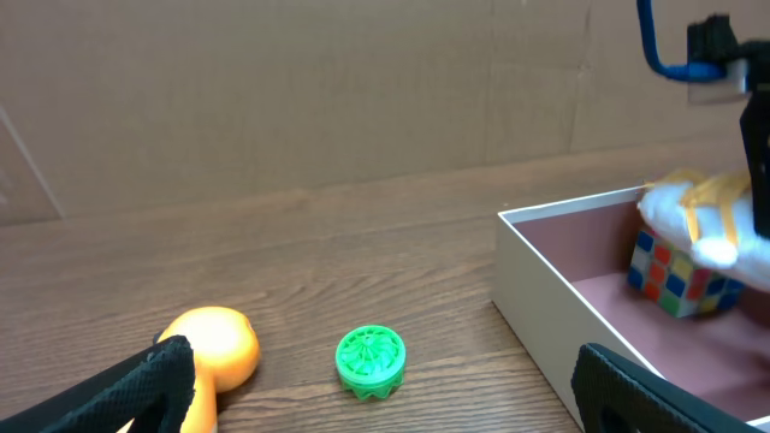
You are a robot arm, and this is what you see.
[request] For a person facing the camera, which one is on their left, the green round cap located at (369, 349) or the orange toy?
[reply] The green round cap.
[request] Seen from the camera, does reaching the green round cap located at (369, 349) from its right put the hand between the orange toy and the green round cap located at (369, 349)?
[reply] No.
[request] If this photo were mirrored left to right, would the part of the box located at (566, 300) end up on the left half?
[reply] Yes.
